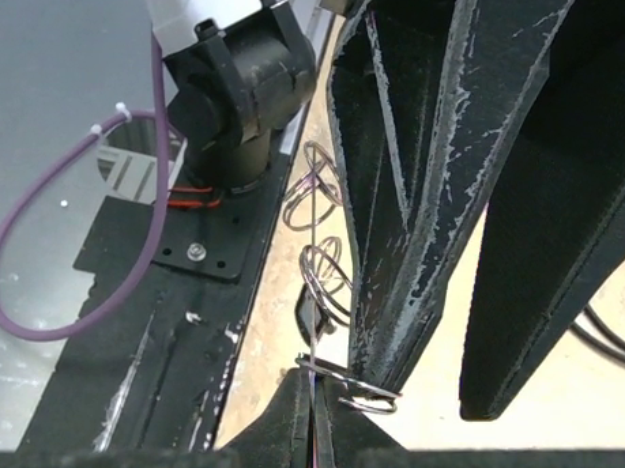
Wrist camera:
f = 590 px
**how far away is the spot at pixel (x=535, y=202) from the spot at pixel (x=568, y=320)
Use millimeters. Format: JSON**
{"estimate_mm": 26}

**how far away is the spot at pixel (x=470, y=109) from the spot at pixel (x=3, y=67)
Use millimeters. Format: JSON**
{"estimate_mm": 524}

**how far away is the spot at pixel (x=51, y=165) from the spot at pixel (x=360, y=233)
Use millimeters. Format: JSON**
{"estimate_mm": 401}

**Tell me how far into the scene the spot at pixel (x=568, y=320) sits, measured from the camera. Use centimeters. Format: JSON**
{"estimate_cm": 11.2}

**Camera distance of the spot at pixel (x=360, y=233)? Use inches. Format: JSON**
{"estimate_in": 5.1}

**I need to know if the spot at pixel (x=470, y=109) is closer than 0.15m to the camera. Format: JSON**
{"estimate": true}

